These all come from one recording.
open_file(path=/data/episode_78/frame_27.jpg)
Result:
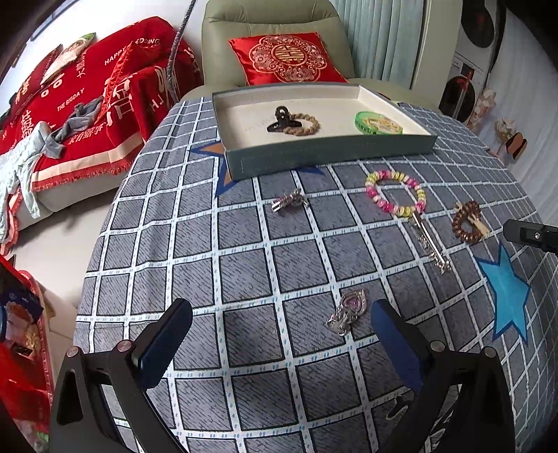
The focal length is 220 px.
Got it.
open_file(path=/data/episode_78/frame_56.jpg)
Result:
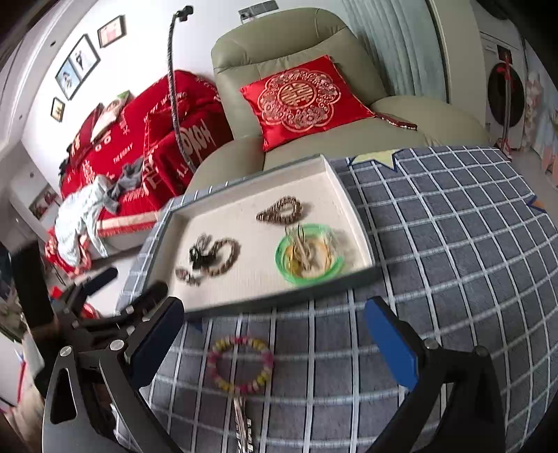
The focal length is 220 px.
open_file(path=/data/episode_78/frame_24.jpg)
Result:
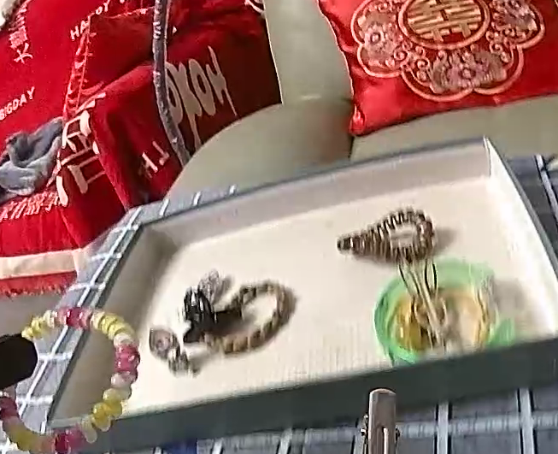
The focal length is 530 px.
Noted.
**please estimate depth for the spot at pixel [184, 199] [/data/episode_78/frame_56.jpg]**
About 451 millimeters

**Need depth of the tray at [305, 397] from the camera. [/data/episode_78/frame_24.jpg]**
About 232 millimeters

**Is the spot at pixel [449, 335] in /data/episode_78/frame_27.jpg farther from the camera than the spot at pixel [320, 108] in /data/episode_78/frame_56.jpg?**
No

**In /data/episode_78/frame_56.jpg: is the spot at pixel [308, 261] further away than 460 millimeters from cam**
No

